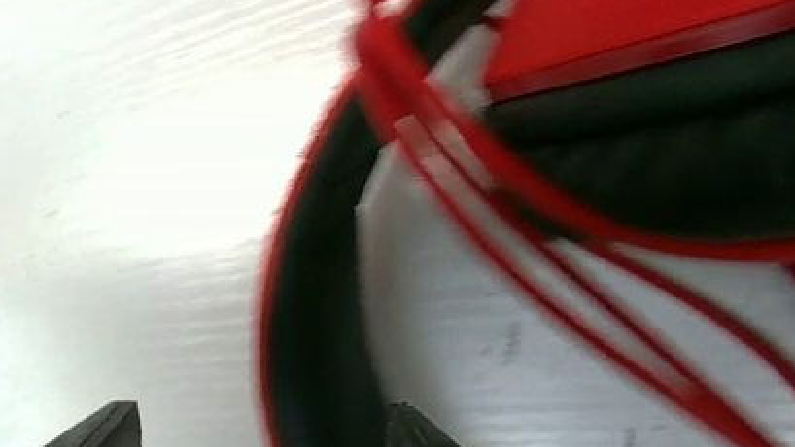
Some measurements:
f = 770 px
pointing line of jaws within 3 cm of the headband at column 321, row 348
Yep.

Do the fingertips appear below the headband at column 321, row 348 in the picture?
Yep.

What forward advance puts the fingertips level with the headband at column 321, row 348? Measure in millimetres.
24 mm.

